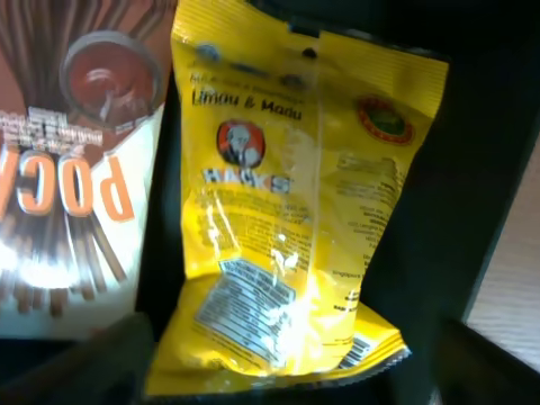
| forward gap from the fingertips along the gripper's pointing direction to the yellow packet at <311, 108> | 6.0 centimeters |
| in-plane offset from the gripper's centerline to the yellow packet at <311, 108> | right: 0.9 centimeters, up: 4.5 centimeters |
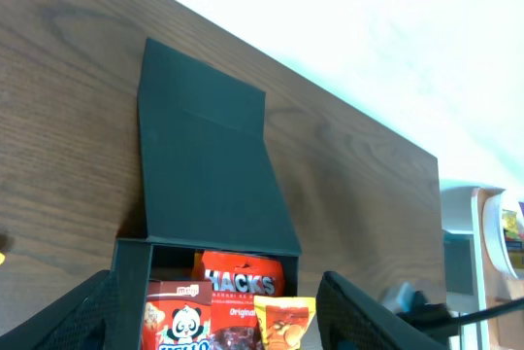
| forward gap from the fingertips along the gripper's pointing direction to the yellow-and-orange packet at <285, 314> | 16.3 centimeters |
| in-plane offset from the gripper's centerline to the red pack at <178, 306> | left: 3.3 centimeters, down: 15.3 centimeters |
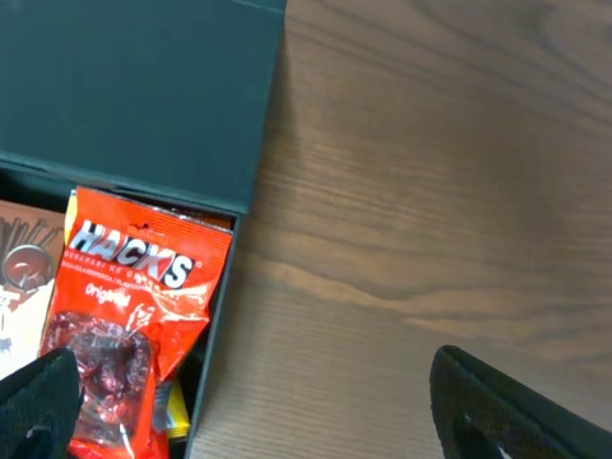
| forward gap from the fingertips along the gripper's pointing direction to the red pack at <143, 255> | 14.7 centimeters |
